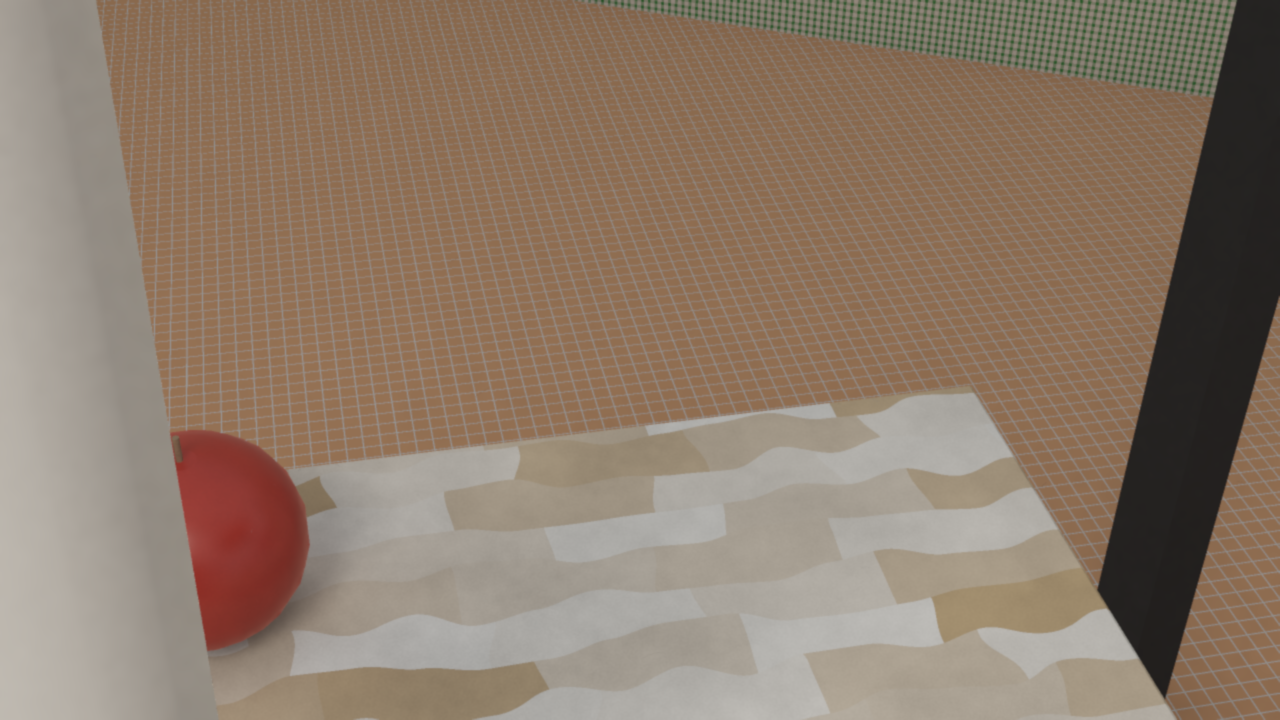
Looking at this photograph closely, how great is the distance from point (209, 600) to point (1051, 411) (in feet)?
5.057

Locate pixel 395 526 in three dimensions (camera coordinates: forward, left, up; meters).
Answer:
(0.682, 0.098, -0.067)

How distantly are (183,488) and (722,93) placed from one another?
2117 millimetres

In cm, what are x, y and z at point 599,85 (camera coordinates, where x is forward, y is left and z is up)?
(264.9, 6.3, 42.9)

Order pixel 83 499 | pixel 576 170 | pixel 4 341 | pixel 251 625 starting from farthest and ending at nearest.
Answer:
pixel 576 170, pixel 251 625, pixel 83 499, pixel 4 341

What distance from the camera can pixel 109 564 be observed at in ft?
0.800

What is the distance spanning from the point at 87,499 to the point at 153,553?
0.067 ft

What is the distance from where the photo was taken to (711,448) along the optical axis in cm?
72.5

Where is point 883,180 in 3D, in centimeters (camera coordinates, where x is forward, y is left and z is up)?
(242.2, -34.8, 25.6)

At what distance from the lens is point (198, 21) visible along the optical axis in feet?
9.240

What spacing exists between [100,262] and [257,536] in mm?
379

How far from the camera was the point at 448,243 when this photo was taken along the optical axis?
226.9cm

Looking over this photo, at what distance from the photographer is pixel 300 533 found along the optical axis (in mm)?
611

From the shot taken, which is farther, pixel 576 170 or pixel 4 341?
pixel 576 170

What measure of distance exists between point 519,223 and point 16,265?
211.2cm

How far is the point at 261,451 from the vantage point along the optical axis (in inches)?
24.37

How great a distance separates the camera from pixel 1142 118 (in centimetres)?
258.5

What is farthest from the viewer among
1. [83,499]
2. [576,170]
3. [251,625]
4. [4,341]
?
[576,170]

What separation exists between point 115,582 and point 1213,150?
116.6 centimetres

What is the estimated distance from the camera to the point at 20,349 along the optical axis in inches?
8.47

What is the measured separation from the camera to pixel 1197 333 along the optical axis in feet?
4.374

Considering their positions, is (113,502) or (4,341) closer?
(4,341)

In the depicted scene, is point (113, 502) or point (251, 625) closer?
point (113, 502)
